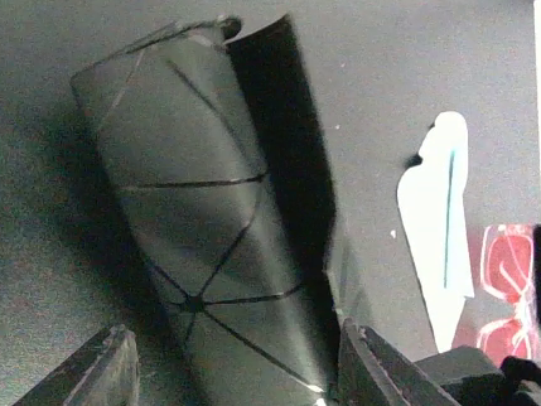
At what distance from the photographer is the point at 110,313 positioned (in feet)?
0.426

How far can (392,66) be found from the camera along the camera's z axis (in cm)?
29.1

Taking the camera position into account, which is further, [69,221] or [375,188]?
[375,188]

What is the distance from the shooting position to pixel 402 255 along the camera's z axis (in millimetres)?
292

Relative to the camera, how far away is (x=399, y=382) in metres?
0.070

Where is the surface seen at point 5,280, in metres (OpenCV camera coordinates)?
(-0.059, 0.017, 0.107)

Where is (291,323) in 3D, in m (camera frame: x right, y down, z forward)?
(0.004, 0.025, 0.103)

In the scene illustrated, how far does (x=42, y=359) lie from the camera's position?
114mm

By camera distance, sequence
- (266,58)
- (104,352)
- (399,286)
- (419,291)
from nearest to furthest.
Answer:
1. (104,352)
2. (266,58)
3. (399,286)
4. (419,291)

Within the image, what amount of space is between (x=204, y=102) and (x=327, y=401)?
0.068 m

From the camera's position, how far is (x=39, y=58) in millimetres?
115

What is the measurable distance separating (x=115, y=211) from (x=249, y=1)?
9.9 cm

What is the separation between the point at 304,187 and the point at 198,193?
0.076 feet

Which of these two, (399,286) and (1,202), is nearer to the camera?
(1,202)

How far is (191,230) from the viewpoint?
0.323 feet

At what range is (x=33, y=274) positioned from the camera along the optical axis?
0.370 feet

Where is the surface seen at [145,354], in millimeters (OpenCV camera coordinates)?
(-35, 43, 139)

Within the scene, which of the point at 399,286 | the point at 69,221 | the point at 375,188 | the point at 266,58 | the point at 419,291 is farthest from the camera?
the point at 419,291

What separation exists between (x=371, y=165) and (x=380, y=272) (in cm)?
5.6

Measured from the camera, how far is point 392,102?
0.948 ft

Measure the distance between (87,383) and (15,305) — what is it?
0.053 m

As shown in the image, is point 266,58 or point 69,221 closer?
point 266,58
